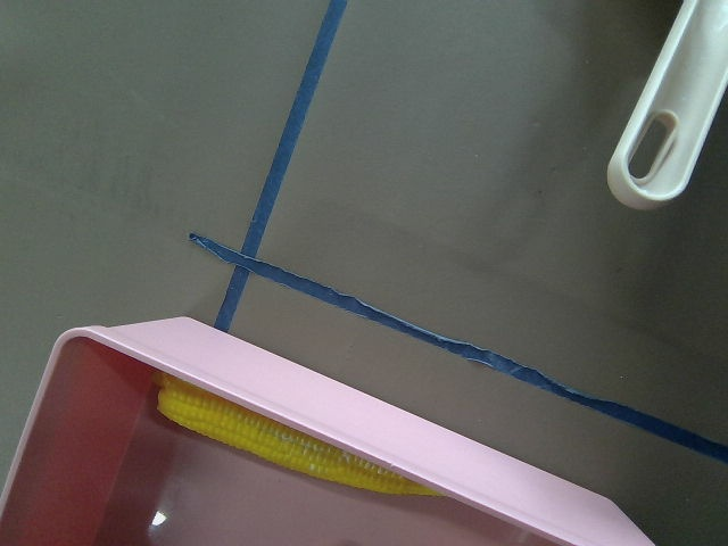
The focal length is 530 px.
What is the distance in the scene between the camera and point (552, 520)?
0.799ft

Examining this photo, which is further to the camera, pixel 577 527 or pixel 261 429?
pixel 261 429

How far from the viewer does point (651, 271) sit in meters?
0.310

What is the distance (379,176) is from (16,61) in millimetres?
246

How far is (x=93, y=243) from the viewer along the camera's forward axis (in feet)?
1.121

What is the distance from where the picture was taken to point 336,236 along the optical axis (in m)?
0.326

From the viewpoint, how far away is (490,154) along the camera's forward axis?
0.313 m

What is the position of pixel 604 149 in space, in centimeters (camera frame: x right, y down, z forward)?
(13.9, -7.4, 30.7)

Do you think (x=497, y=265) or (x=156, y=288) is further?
(x=156, y=288)

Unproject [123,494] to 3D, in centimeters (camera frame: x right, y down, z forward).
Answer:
(-15.9, 14.4, 34.8)

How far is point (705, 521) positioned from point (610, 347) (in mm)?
121

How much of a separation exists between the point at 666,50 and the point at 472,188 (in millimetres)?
118

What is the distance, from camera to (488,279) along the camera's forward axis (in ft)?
1.046

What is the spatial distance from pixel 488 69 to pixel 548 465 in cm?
24.0

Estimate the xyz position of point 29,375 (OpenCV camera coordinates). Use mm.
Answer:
(-225, 67, 353)

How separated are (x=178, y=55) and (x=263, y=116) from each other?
6.6cm

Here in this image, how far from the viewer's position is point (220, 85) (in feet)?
1.069

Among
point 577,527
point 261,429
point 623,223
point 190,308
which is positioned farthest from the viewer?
point 190,308

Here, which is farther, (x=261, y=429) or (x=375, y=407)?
(x=375, y=407)

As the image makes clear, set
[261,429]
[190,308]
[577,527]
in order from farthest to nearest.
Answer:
1. [190,308]
2. [261,429]
3. [577,527]

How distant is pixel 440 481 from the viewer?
0.234 meters

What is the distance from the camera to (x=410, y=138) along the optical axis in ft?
1.040

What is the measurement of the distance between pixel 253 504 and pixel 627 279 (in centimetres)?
27.0
